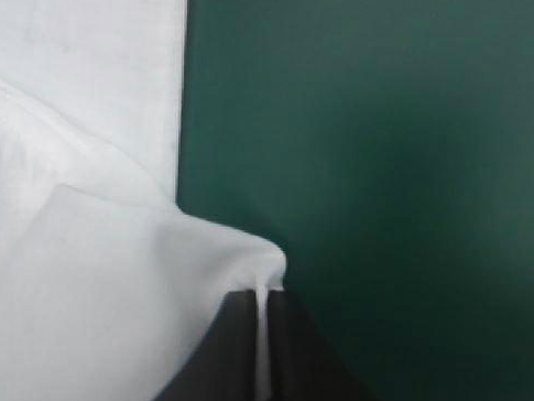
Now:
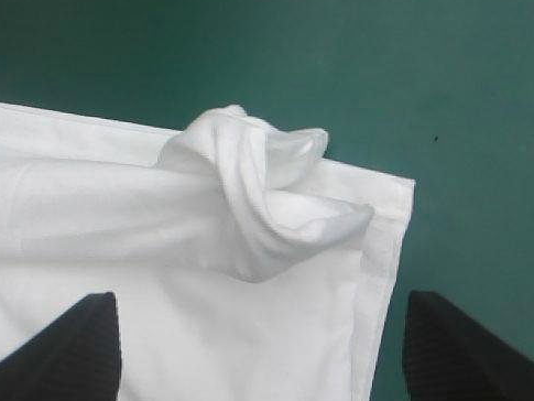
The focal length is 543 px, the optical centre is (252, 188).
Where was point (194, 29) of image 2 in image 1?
out of view
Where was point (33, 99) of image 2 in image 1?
out of view
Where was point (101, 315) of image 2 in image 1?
on the gripper
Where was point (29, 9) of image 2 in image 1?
out of view
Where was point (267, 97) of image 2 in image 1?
out of view
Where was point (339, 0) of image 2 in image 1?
out of view
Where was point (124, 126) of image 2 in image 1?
out of view
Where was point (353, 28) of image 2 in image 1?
out of view
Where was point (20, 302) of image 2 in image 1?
out of view
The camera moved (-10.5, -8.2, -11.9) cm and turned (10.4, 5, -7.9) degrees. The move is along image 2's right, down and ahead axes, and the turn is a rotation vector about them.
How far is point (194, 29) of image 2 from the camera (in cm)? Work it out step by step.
In image 1: out of view, so can't triangulate
Depth ≈ 29.1 cm
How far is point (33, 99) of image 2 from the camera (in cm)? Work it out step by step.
In image 1: out of view, so can't triangulate
Depth ≈ 30.3 cm
